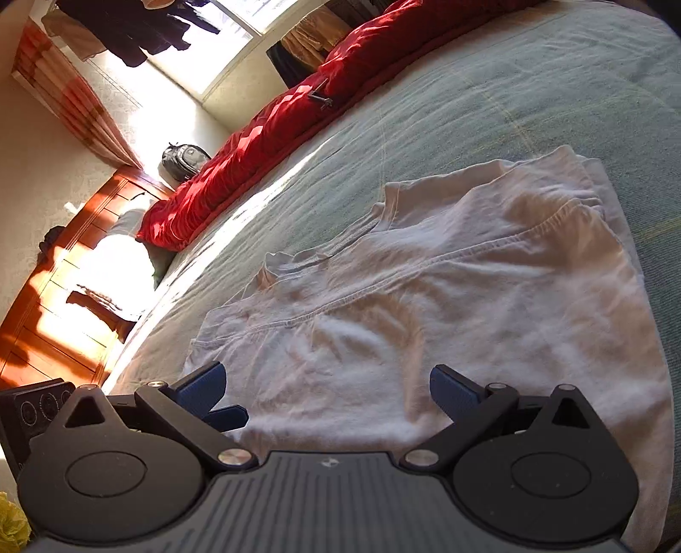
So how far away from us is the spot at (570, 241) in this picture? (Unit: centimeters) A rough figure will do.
~13 cm.
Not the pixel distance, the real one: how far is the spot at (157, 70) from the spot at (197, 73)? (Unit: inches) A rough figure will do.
~16 in.
